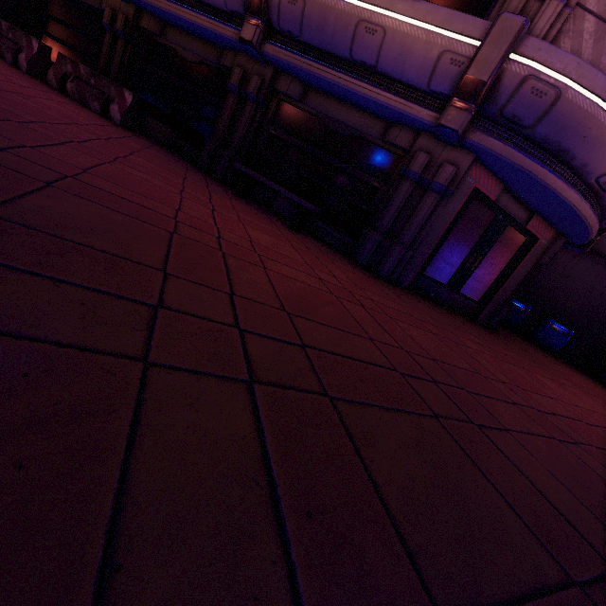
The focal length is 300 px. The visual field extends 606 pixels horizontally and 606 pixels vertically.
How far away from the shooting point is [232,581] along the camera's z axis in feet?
2.31

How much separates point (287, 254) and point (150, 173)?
235 centimetres

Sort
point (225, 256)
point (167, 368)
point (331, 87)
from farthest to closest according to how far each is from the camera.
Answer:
1. point (331, 87)
2. point (225, 256)
3. point (167, 368)

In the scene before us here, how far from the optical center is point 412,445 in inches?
61.4

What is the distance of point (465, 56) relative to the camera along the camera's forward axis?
5.05 m

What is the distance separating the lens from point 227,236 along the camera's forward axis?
343cm

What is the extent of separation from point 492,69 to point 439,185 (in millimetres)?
1859

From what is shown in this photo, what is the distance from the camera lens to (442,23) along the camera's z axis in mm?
5145

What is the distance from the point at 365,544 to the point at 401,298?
16.6ft

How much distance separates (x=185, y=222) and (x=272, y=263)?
98 cm

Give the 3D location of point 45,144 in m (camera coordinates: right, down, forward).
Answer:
(-2.63, -1.62, 3.10)

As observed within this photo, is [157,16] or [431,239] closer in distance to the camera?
[431,239]

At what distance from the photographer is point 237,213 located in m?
5.03

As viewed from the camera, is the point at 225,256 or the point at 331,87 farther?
the point at 331,87

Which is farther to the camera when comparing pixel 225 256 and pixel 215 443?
pixel 225 256

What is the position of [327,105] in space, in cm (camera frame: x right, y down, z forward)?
(57, -465, 713)

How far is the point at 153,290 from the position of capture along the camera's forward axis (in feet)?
5.42

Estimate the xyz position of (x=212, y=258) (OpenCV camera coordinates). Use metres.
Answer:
(-0.76, -0.38, 2.56)

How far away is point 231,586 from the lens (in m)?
0.69

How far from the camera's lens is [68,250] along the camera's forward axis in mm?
1586

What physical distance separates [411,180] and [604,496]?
227 inches

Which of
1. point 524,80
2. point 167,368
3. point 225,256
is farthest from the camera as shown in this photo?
point 524,80

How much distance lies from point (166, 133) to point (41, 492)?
10.2 m
